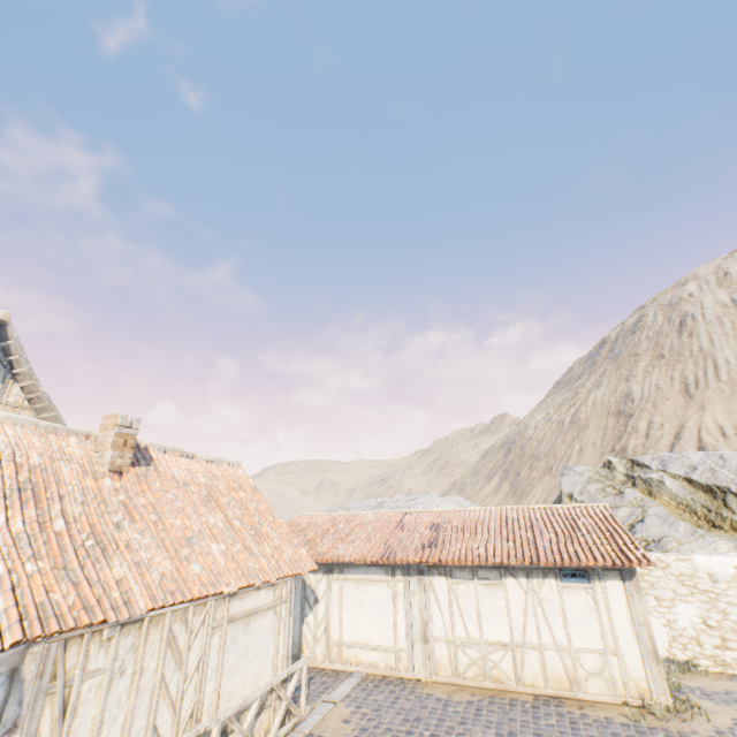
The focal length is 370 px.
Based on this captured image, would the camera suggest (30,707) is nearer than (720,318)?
Yes

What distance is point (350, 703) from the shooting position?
9109 millimetres

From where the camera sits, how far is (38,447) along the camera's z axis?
6.68 meters

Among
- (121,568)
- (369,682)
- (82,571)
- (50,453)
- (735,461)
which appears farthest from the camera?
(735,461)

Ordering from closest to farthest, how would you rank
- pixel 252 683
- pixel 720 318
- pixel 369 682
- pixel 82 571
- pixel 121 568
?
pixel 82 571, pixel 121 568, pixel 252 683, pixel 369 682, pixel 720 318

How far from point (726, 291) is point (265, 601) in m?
75.1

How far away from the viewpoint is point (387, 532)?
1295 cm

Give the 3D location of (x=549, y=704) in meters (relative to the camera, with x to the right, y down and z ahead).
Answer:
(4.35, 8.06, 8.84)

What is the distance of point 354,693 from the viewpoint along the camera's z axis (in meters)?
9.60

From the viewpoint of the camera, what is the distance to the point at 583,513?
12.2 metres

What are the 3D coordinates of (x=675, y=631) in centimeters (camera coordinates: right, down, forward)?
(923, 791, 1108)

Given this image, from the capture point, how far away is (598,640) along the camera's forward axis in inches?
366

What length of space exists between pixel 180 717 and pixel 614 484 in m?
21.5

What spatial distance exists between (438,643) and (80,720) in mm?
8795

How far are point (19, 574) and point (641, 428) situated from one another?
167 ft

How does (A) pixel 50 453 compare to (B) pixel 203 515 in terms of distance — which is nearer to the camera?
(A) pixel 50 453

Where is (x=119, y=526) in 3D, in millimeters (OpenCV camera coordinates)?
(-4347, 2761, 6426)

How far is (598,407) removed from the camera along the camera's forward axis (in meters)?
52.7

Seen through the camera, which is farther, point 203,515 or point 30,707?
point 203,515

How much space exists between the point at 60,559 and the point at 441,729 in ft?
26.9

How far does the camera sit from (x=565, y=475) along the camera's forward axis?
22.6 metres

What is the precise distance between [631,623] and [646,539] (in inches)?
261

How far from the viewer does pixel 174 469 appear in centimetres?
919
